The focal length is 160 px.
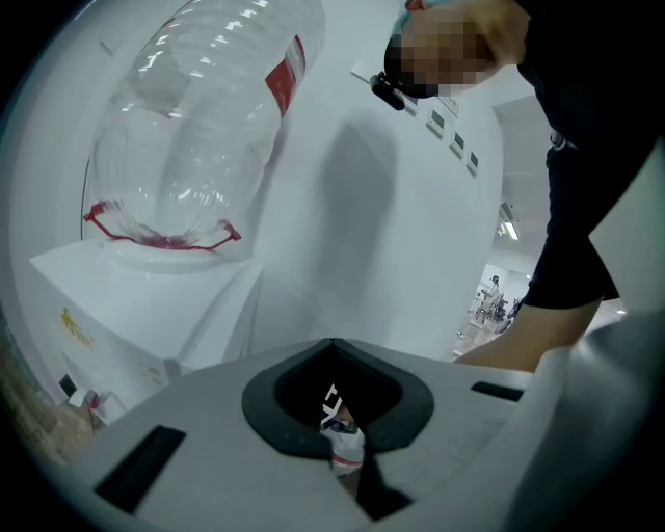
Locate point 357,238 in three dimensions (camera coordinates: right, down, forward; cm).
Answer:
(6.8, -6.7, 40.3)

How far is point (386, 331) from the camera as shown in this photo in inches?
20.13

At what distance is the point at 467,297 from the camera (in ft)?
2.075

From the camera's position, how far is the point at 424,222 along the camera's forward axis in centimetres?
45.0

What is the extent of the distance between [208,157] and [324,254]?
1.043 ft

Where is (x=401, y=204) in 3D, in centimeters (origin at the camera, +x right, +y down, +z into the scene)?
(20.0, -17.3, 41.3)

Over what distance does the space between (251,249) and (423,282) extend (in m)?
0.544

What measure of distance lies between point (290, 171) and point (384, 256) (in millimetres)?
331

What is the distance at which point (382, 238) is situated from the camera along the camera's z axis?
422 millimetres

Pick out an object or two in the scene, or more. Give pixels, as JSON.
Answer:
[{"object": "white dispenser", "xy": [136, 302]}, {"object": "bottle", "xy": [197, 125]}]

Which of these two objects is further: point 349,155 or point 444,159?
point 444,159

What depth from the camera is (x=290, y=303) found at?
0.396 m

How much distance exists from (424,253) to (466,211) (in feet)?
0.951

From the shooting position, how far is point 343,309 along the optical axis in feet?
1.449

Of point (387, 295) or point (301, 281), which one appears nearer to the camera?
point (301, 281)

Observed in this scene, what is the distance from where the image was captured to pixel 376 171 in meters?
0.372

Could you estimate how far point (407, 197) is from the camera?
1.358 ft

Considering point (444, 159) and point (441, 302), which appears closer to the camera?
point (444, 159)
